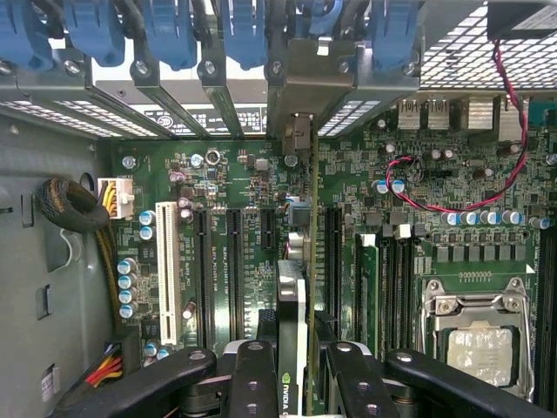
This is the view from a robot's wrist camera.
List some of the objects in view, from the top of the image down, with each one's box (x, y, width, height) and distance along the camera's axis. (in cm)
- blue plastic clip: [0, 0, 54, 71], 8.9 cm
- blue plastic clip: [221, 0, 47, 71], 9.2 cm
- blue plastic clip: [142, 0, 56, 71], 8.8 cm
- blue plastic clip: [64, 0, 61, 67], 8.8 cm
- blue plastic clip: [366, 0, 52, 71], 9.1 cm
- green motherboard: [112, 125, 445, 273], 22.1 cm

